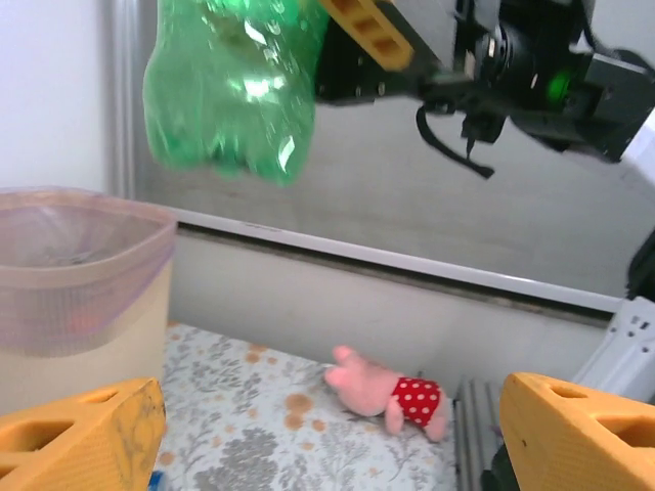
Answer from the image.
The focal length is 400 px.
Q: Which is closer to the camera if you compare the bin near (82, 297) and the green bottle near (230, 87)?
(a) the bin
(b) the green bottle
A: (b)
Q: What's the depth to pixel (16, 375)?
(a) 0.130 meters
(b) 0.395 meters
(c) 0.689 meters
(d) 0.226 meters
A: (b)
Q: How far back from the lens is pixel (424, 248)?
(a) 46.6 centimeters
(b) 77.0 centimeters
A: (b)
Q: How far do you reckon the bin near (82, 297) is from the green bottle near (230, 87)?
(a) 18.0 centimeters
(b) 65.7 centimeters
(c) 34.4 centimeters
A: (c)
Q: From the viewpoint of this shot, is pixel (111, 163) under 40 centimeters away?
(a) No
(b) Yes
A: (a)
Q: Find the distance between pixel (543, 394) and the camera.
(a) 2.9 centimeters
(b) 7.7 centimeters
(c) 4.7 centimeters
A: (b)
